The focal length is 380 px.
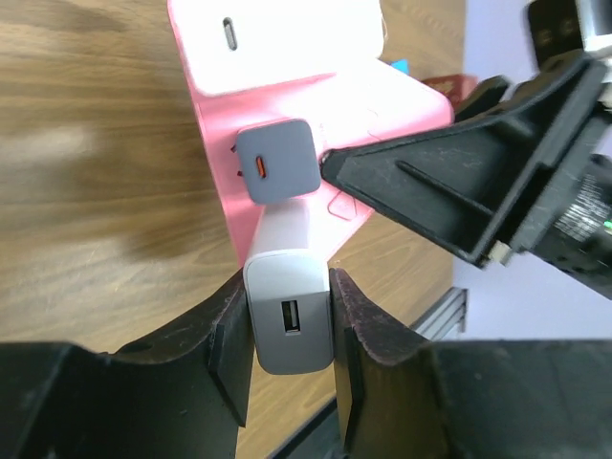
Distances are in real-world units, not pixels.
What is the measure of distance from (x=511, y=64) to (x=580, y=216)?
51.6 cm

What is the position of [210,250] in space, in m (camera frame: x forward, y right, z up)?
(0.243, -0.064, -0.010)

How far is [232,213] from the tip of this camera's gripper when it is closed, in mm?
45

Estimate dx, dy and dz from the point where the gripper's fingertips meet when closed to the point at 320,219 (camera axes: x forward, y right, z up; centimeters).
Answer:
(2.7, 1.2, 2.3)

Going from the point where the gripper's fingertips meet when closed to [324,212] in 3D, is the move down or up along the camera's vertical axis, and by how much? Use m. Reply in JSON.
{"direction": "up", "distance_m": 0.027}

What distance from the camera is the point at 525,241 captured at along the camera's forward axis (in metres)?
0.168

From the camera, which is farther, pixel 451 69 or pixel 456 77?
pixel 451 69

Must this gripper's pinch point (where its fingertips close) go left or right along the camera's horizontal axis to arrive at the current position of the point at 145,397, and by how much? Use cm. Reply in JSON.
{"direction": "left", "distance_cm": 1.6}

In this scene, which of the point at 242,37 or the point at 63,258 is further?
the point at 63,258

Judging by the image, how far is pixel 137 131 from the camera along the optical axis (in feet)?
0.643

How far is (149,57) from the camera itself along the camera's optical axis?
0.197m

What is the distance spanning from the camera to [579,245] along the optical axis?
0.187 meters

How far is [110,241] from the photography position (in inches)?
7.54

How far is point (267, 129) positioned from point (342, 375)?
0.282 feet

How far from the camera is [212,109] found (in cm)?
15.3

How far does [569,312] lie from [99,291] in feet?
2.299

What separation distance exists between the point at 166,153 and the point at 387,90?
0.411ft

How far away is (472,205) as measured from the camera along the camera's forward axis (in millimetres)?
168

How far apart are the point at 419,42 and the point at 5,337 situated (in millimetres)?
489

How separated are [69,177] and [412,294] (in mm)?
457

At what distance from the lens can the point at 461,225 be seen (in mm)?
174

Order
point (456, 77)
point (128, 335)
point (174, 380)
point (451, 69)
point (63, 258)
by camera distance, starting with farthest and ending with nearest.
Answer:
point (451, 69), point (456, 77), point (128, 335), point (63, 258), point (174, 380)

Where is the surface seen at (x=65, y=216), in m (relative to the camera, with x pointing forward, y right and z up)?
(0.174, -0.114, 0.009)

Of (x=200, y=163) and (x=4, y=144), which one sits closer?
(x=4, y=144)

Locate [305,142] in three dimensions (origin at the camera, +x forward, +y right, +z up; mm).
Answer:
(134, -1, 33)

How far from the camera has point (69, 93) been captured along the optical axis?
0.169 m

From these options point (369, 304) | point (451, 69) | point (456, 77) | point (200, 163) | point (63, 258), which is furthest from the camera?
point (451, 69)
